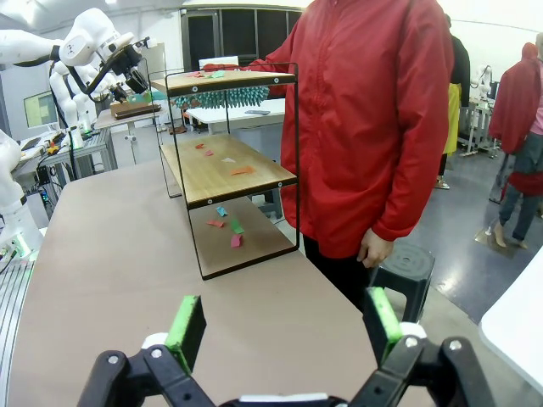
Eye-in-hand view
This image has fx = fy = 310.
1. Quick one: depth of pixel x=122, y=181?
About 1.004 m.
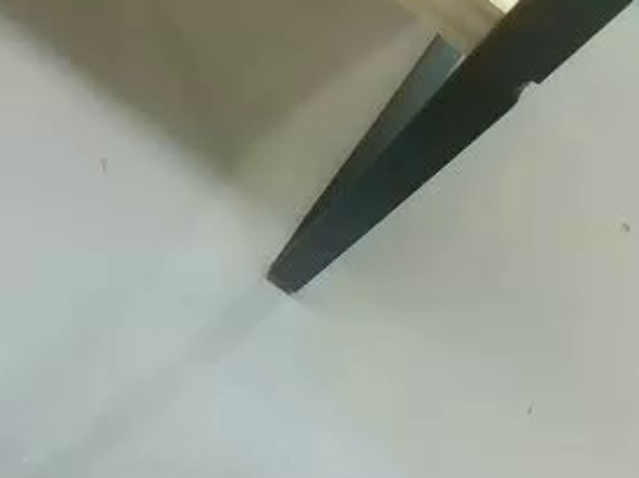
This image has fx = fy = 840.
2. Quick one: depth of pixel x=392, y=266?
About 0.284 m.
